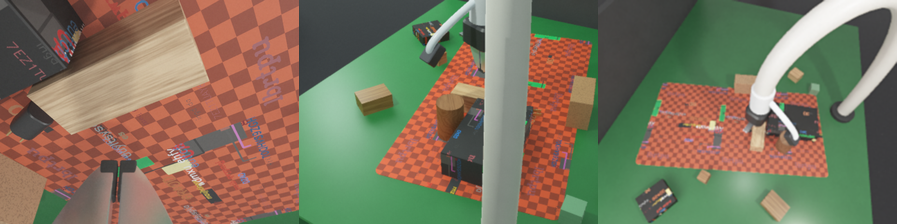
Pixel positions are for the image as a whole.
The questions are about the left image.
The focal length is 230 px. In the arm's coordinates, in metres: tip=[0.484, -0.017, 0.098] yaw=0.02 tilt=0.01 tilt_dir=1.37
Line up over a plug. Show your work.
Plug: pixel (30, 122)
Where the gripper would land: (123, 105)
Gap right in the picture ~ -0.079 m
Gap up in the picture ~ -0.039 m
Picture right, in the arm's axes = (cos(yaw), sin(yaw)) = (cos(0.02), sin(0.02)) = (1.000, 0.020)
Picture up, in the arm's axes = (-sin(yaw), cos(yaw)) = (-0.020, 1.000)
Move = gap right * picture right + gap up * picture up = -0.079 * (1.000, 0.020) + (-0.039) * (-0.020, 1.000) = (-0.078, -0.041) m
Target = tip + move = (0.484, -0.017) + (-0.078, -0.041) = (0.406, -0.058) m
Length of the move = sqrt((-0.078)**2 + (-0.041)**2) = 0.088 m
Already lined up (within 0.02 m)? 0.088 >= 0.02, so no
